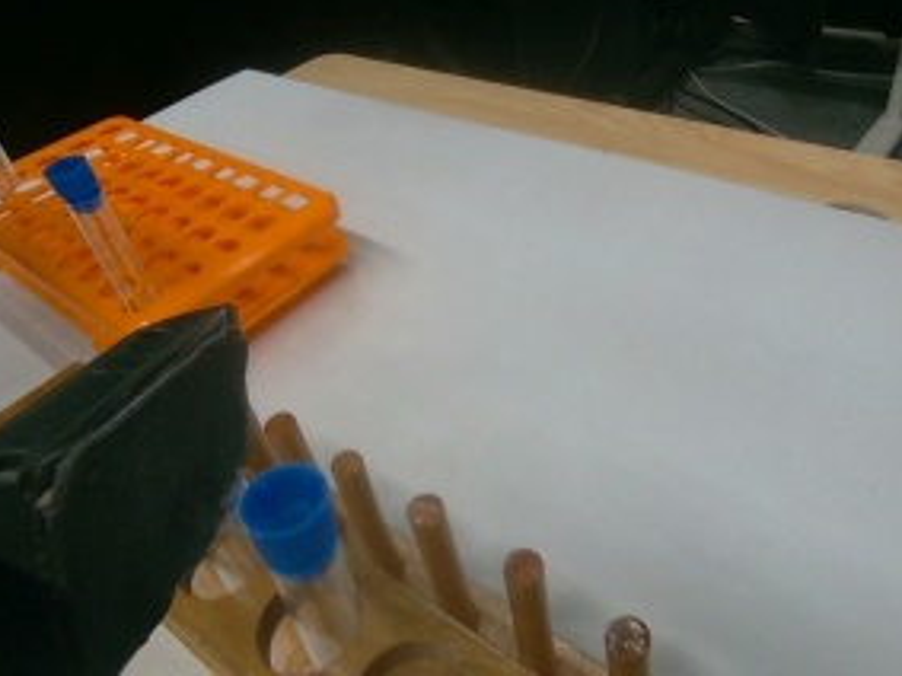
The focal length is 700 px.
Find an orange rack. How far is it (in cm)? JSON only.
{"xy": [234, 234], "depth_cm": 34.8}
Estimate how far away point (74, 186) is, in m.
0.266
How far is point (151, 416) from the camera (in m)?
0.067
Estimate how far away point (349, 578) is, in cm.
14.4
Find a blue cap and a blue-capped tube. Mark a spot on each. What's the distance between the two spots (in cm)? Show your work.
Blue cap: at (285, 508), depth ≈ 12.7 cm
Blue-capped tube: at (68, 173), depth ≈ 26.3 cm
Difference in the image plane ≈ 15.4 cm
Depth difference = 26.3 - 12.7 = 13.6 cm
Straight-line distance = √(difference in the image plane² + depth difference²) = √(15.4² + 13.6²) = 20.5 cm
